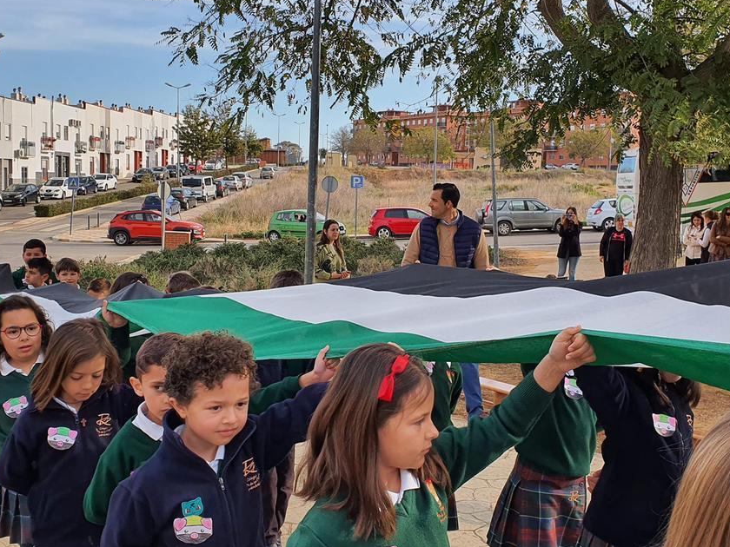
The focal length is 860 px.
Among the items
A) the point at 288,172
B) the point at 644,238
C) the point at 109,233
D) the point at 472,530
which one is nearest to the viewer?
the point at 472,530

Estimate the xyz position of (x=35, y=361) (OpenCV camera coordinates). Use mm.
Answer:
(-1562, 418, 4100)

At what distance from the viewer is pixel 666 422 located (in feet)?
10.1

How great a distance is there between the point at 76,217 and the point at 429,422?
4510 centimetres

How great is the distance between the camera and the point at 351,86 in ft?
29.8

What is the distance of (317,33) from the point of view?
796 centimetres

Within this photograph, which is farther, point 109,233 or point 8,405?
point 109,233

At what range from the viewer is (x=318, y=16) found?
25.9ft

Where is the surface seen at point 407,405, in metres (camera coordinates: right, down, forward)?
(0.11, 0.34, 2.20)

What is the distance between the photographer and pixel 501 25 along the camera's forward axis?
8.20 m

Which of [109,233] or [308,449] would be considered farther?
[109,233]

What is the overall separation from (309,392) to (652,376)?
49.4 inches

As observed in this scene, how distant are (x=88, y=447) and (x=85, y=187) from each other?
56.3 meters

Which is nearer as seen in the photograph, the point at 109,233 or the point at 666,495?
the point at 666,495

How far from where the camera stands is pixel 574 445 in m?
3.69

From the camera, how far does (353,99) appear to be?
909cm

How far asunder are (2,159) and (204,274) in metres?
50.0

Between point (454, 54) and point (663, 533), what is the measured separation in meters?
6.77

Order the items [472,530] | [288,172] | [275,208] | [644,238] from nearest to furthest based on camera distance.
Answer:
[472,530] < [644,238] < [275,208] < [288,172]

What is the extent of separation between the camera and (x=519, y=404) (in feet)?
8.35

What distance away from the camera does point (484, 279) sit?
13.8ft

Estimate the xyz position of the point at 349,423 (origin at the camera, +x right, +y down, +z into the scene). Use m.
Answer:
(-0.04, 0.38, 2.18)

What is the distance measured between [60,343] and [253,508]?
115cm
